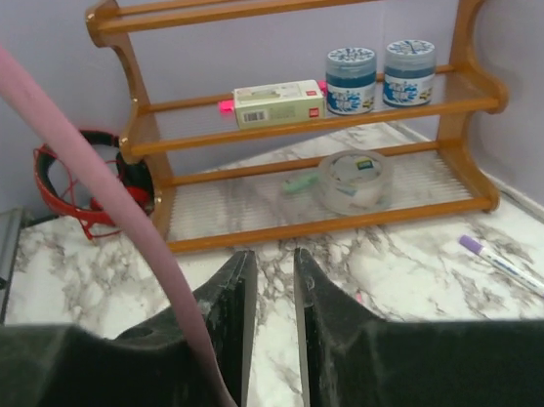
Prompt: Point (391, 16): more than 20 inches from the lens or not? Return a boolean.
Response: True

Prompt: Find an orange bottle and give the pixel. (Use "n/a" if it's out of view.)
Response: n/a

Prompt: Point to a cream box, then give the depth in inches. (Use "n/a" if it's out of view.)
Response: (278, 102), 19 inches

